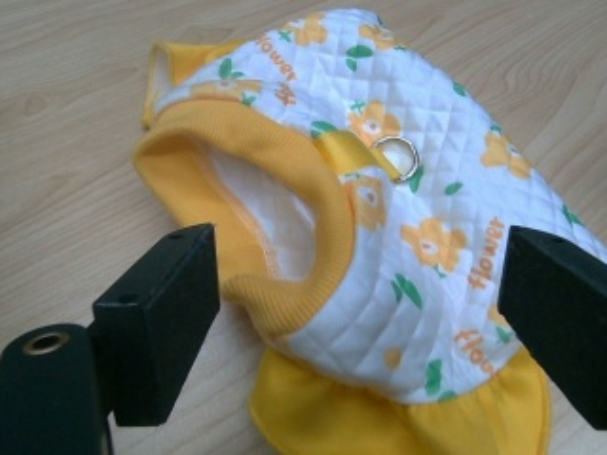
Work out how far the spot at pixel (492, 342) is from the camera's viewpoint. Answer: The depth at the spot at pixel (492, 342) is 141 mm.
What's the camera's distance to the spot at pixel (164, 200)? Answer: The camera sees the spot at pixel (164, 200) at a depth of 169 mm.
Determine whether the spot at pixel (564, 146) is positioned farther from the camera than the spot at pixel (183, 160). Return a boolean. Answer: True
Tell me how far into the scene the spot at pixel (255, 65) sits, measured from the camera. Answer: Looking through the camera, the spot at pixel (255, 65) is about 203 mm away.
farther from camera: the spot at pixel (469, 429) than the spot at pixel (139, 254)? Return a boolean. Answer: False
